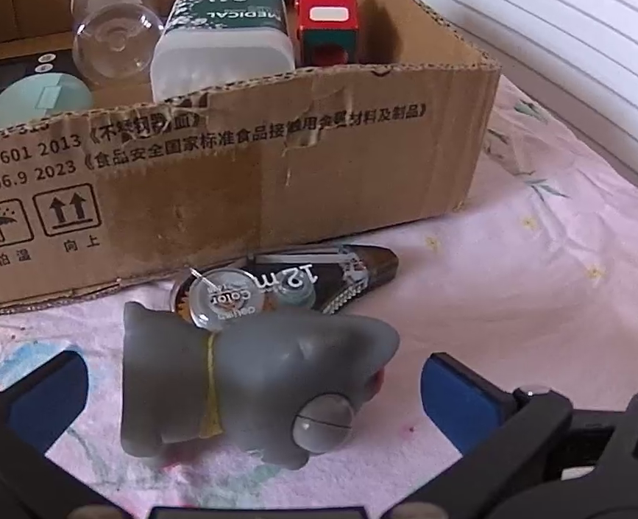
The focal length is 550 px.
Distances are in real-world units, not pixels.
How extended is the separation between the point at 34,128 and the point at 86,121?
1.6 cm

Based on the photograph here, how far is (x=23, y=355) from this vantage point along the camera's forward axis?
6.82 inches

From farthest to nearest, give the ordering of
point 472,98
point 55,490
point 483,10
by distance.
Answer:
point 483,10, point 472,98, point 55,490

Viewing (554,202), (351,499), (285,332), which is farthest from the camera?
(554,202)

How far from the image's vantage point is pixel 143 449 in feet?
0.444

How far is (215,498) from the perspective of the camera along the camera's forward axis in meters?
0.151

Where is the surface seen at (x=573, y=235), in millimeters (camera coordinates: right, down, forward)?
(123, -10, 243)

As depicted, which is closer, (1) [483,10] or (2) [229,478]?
(2) [229,478]

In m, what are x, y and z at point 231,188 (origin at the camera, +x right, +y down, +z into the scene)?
(-0.030, -0.024, 0.183)

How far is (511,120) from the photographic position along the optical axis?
0.310 meters

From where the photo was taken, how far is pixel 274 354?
12.9 centimetres

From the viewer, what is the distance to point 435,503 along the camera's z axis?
0.067m

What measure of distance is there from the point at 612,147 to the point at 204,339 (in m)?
0.414

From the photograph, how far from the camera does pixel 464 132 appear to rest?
0.671 ft

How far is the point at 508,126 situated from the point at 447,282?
0.411 ft

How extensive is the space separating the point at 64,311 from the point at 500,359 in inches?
6.47

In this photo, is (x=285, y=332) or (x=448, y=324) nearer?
(x=285, y=332)

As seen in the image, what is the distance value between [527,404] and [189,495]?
0.102 meters

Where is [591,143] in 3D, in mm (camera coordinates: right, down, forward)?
(244, -98, 436)

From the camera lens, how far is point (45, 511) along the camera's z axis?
59mm

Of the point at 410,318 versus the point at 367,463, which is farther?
the point at 410,318

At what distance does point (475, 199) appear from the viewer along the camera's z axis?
255 mm
